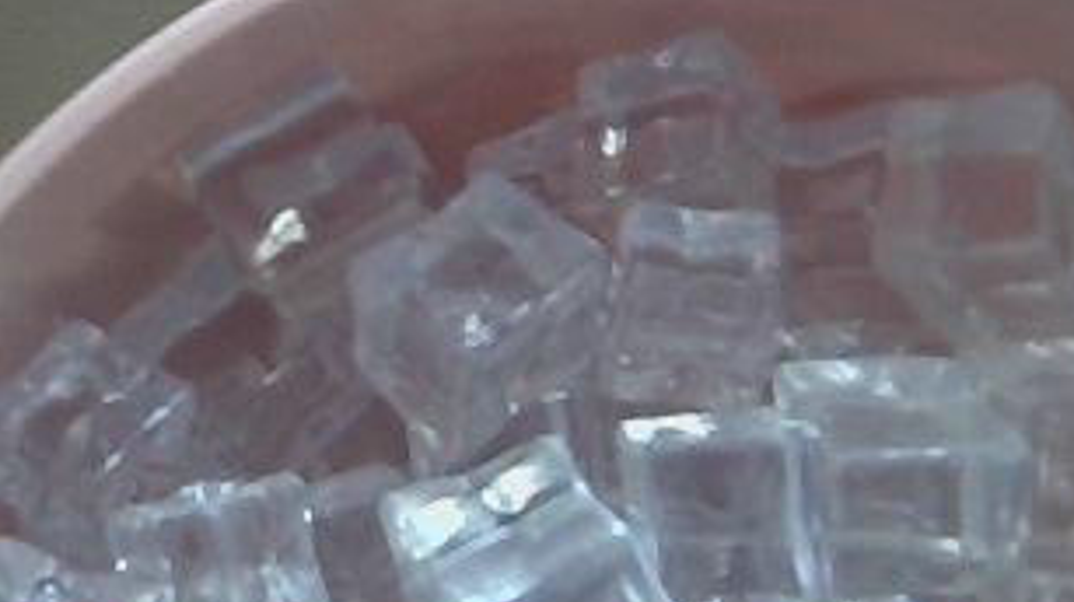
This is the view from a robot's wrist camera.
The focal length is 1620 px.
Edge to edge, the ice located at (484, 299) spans thirty-one millimetres.
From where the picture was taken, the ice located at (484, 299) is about one hundred ninety-four millimetres away.
